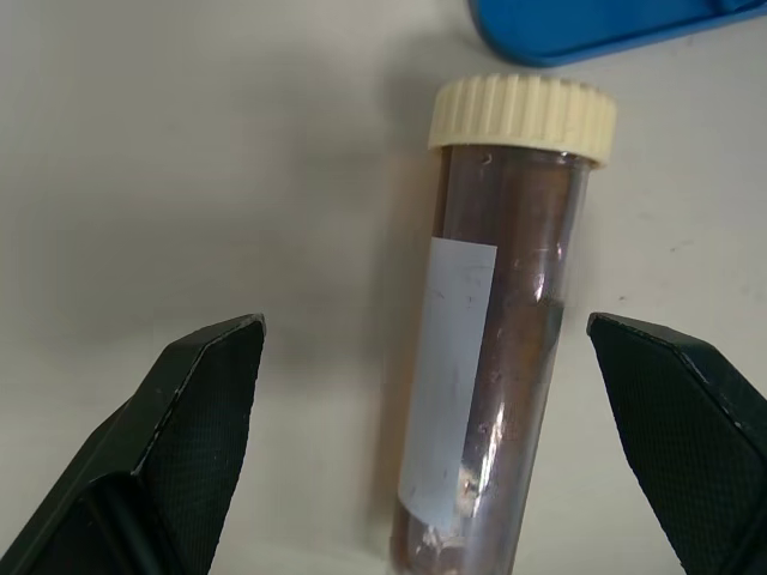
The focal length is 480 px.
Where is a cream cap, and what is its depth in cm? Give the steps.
Pixel: (539, 113)
Edge pixels: (435, 106), (614, 125)
Span in the image = sqrt((614 - 435)^2 + (125 - 106)^2) = 180 px
Real span: about 3.5 cm
Distance from the camera = focal length * real span / span in the image = 480 * 3.5 / 180 = 9.3 cm
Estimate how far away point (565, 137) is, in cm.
8.7
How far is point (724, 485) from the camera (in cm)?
6.3
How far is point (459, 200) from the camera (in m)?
0.095
